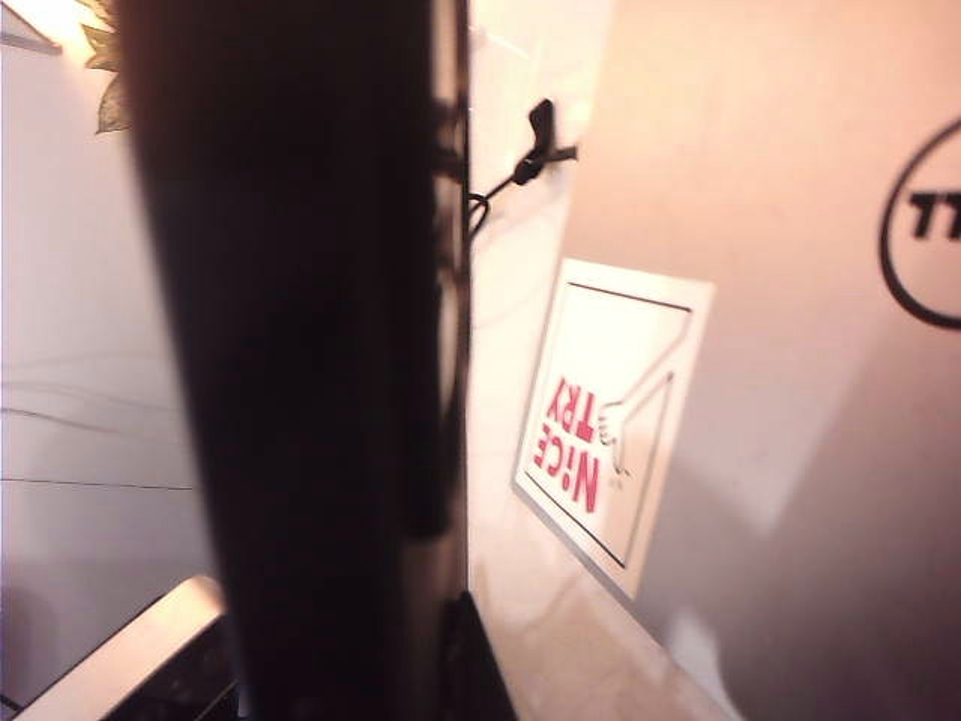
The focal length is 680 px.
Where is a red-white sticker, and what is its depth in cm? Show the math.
Pixel: (608, 428)
Endpoints: (569, 543), (639, 272)
Apparent size = √((639 − 569)² + (543 − 272)²) = 280 px
Real size ≈ 9.2 cm
Depth = focal length × real size ÷ apparent size = 680 × 9.2 ÷ 280 = 22.3 cm
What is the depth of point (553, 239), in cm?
32.5
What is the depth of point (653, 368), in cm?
19.8
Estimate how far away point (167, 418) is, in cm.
102.8
